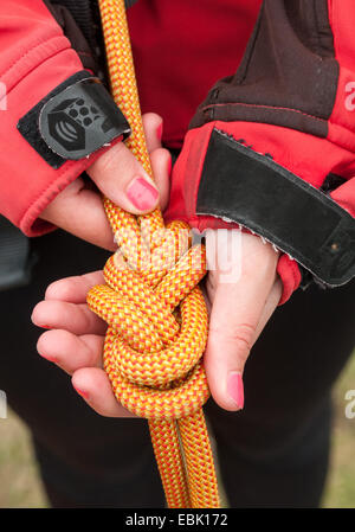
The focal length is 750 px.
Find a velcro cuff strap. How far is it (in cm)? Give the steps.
Position in the image: (73, 121)
Endpoints: (27, 141), (114, 103)
Apparent span = √((114 - 27)² + (141 - 103)²) = 95 px
Real span ≈ 4.6 cm
Depth = focal length · real span / apparent span = 750 · 4.6 / 95 = 36.3 cm
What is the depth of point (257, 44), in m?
0.39
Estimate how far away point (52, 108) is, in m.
0.37
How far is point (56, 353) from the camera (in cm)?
37.4
